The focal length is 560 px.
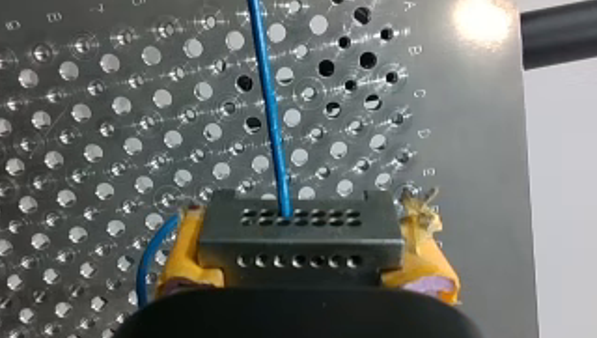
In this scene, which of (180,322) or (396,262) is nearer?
(180,322)

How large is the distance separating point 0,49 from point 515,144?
27.1 centimetres

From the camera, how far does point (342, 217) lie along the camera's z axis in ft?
0.417

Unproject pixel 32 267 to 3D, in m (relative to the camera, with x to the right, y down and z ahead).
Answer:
(-0.149, 0.056, 0.315)

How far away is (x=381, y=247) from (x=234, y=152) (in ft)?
0.637

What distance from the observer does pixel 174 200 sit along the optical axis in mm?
311

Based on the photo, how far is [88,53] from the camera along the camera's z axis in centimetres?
29.3

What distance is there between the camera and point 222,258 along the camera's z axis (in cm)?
12.2

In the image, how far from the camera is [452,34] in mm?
291

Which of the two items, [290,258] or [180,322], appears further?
[290,258]

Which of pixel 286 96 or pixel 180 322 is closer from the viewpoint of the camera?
pixel 180 322

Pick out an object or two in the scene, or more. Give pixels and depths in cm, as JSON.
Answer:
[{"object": "dark grey connector", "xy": [297, 236], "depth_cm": 12.1}]

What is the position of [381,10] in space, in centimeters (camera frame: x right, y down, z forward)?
(4.2, -7.9, 28.8)

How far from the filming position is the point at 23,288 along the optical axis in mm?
319

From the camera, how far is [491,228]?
31.4 centimetres

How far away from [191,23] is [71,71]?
0.066 meters

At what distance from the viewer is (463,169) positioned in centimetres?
30.6

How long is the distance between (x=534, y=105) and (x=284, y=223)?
0.265 meters
